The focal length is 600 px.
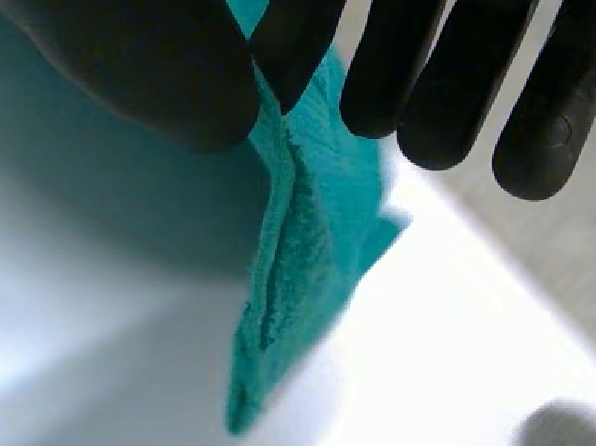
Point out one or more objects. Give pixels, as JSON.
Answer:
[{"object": "towel", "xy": [309, 220]}]

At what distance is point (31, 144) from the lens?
0.306 meters

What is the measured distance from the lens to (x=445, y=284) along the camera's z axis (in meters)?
0.489

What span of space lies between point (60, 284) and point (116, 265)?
30 millimetres

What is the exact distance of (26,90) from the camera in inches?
12.94

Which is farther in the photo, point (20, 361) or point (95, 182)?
point (95, 182)

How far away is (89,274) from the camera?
27.4 centimetres

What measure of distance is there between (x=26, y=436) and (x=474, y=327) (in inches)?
13.53

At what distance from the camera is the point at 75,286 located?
0.266m

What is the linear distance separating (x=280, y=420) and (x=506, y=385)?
225 mm

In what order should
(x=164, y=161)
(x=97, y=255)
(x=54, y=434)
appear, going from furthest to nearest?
(x=164, y=161)
(x=97, y=255)
(x=54, y=434)

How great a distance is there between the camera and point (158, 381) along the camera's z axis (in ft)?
0.848

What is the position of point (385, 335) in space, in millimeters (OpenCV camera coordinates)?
(56, 71, 383)

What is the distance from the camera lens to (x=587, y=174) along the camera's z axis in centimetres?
57.8

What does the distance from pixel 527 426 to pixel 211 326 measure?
0.833ft

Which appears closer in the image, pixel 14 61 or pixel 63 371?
pixel 63 371

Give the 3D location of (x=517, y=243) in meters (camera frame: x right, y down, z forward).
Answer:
(0.234, 0.022, 0.628)

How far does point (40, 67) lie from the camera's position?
34.6 centimetres
